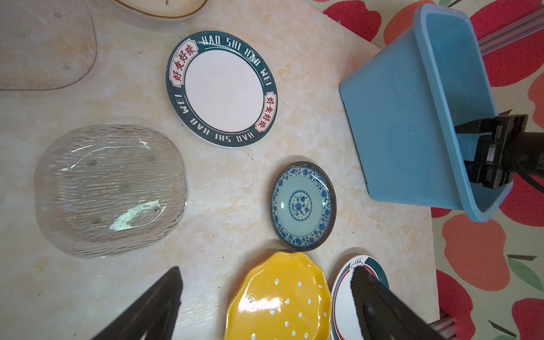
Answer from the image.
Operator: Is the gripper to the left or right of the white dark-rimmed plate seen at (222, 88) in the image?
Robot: right
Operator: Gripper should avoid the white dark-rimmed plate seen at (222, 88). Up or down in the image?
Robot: down
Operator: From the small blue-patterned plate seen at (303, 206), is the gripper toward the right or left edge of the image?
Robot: left
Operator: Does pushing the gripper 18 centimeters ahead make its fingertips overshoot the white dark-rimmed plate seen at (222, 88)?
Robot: no
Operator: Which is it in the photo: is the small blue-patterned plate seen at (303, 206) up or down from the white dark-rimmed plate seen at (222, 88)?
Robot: down
